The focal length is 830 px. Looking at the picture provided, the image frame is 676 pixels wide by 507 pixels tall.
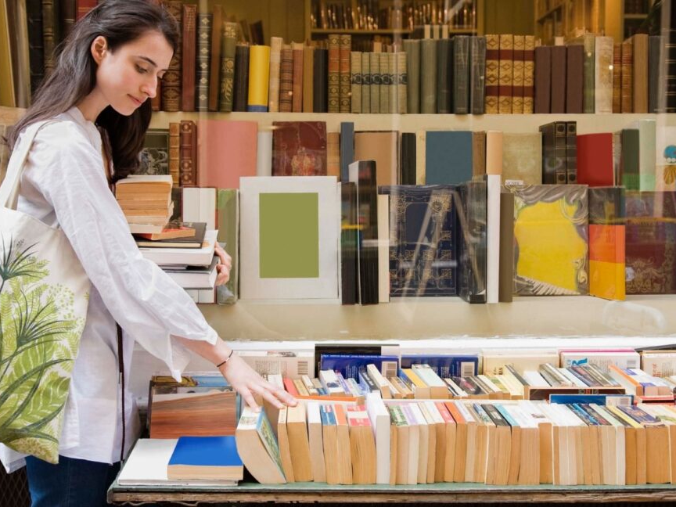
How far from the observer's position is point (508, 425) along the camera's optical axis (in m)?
2.01

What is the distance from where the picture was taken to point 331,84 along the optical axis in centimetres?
292

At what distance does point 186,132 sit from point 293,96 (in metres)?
0.40

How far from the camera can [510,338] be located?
300 centimetres

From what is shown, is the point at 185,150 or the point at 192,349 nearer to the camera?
the point at 192,349

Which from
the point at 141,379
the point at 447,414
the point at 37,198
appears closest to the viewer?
the point at 37,198

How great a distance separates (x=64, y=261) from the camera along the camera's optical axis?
5.71 ft

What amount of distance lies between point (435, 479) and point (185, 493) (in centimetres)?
60

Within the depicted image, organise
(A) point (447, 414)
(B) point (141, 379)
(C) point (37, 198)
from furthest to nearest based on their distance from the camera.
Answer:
(B) point (141, 379) > (A) point (447, 414) > (C) point (37, 198)

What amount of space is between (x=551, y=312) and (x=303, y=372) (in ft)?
3.37

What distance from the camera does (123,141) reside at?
6.73 feet

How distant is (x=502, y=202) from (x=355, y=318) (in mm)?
676

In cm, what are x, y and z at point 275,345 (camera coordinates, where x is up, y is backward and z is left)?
(-33, -297, 22)

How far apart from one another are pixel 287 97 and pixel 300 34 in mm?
222

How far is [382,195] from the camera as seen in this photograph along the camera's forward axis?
9.73 ft

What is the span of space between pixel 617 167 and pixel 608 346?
0.65 meters

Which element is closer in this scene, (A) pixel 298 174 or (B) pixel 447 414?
(B) pixel 447 414

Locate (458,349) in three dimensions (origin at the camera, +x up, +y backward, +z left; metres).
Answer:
(-0.31, -2.70, -0.39)

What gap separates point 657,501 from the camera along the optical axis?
2040mm

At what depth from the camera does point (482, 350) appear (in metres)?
2.66

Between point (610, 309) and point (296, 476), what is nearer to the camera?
point (296, 476)

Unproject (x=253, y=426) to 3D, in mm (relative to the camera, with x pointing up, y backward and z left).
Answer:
(-397, -1906, 193)

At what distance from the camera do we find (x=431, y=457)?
79.0 inches
